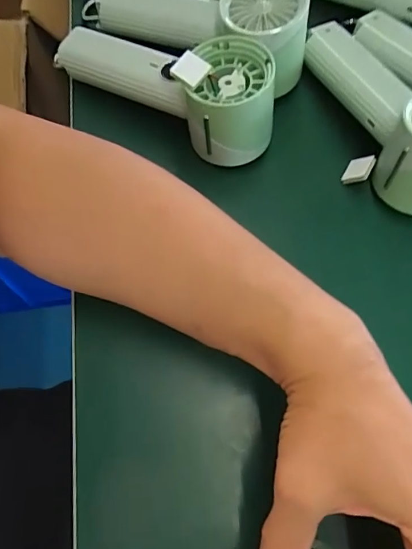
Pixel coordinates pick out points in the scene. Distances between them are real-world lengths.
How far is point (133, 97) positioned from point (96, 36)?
2.48 inches

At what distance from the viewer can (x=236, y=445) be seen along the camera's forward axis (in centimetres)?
27.4

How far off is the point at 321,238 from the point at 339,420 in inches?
8.27

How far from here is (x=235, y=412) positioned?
0.935ft

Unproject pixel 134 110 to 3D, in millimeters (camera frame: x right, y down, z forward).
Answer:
(-57, -131, 366)

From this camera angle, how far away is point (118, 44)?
0.361 meters

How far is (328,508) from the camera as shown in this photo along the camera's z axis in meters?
0.198

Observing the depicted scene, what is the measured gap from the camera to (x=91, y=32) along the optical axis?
0.367 metres

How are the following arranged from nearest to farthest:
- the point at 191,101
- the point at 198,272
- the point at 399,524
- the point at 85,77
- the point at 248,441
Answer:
the point at 399,524
the point at 198,272
the point at 248,441
the point at 191,101
the point at 85,77

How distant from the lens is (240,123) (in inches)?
12.11

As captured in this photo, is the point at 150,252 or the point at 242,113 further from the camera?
the point at 242,113

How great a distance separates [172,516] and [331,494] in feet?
0.401

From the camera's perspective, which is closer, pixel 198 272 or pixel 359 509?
pixel 359 509

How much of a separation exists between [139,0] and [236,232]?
9.61 inches

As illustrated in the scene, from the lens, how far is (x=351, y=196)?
0.355 m

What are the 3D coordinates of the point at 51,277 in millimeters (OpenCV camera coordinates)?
(-98, 2, 278)

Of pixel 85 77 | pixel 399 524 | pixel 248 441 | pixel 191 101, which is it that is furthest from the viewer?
pixel 85 77

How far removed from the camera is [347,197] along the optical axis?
359 mm

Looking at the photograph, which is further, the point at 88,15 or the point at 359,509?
the point at 88,15

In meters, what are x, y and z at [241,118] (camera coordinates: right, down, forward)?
(0.024, -0.103, 0.304)

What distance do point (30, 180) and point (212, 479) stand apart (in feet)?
0.695

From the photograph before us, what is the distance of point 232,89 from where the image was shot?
31.3 centimetres

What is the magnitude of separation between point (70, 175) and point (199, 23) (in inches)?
7.28
